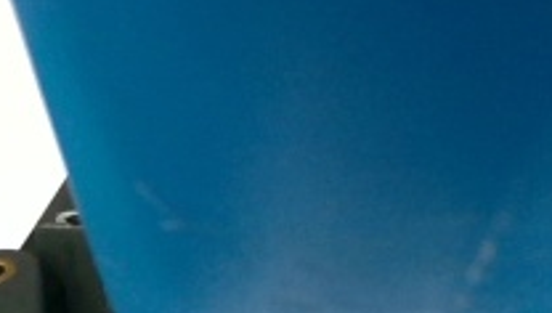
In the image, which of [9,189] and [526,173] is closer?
[526,173]

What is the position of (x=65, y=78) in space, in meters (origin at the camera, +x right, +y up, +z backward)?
(-0.016, 0.006, -0.042)

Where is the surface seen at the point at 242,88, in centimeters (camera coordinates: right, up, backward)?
(-0.2, 0.5, -3.9)

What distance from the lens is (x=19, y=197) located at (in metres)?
0.214

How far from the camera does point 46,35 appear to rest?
40 mm

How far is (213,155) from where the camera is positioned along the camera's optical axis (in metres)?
0.044

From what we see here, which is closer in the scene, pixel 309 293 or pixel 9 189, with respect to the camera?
pixel 309 293

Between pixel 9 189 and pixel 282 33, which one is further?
pixel 9 189

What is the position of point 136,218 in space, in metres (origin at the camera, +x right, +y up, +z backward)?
(-0.012, -0.006, -0.051)

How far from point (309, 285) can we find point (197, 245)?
0.011 metres

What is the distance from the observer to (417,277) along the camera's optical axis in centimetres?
5.3

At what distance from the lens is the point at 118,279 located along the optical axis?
6.0 cm

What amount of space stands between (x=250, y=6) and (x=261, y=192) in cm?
1.6

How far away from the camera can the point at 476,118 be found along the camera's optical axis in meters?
0.041

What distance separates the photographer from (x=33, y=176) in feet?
0.723

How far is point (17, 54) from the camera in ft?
0.857

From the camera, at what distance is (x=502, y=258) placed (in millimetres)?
52

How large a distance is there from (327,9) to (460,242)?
0.082 ft

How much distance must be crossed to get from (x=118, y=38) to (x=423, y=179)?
0.081ft

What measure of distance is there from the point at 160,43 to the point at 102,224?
0.077ft
